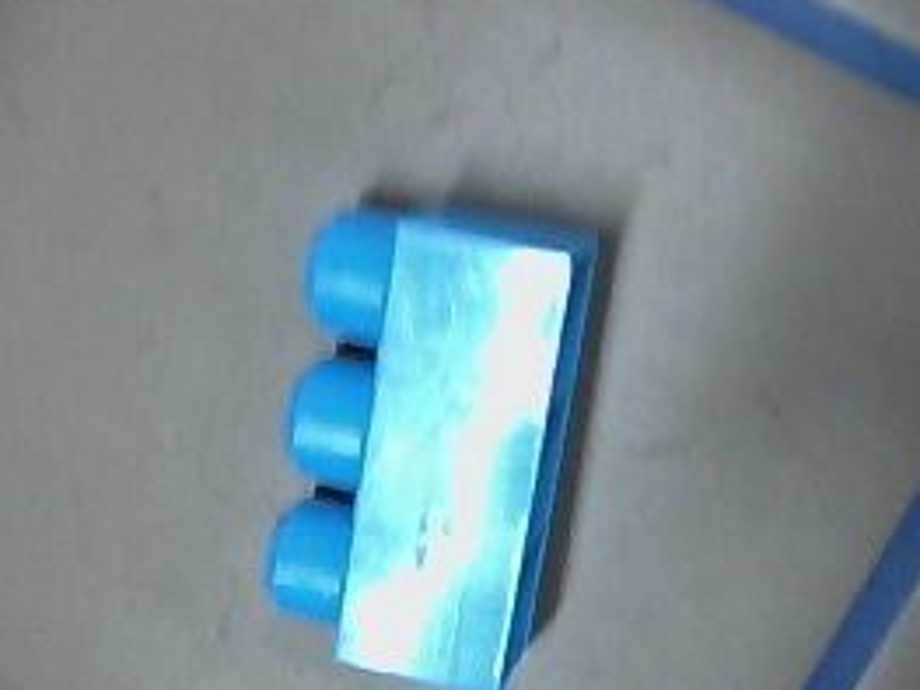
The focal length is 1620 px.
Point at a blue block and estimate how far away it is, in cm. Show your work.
Pixel: (435, 422)
Opposite edges: (387, 675), (459, 215)
Apparent size = sqrt((459 - 387)^2 + (675 - 215)^2) = 466 px
Actual size ≈ 9.6 cm
Depth = focal length * actual size / apparent size = 1620 * 9.6 / 466 = 33.4 cm
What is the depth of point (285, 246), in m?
0.35
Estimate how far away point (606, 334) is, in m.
0.34
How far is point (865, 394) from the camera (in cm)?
33.6
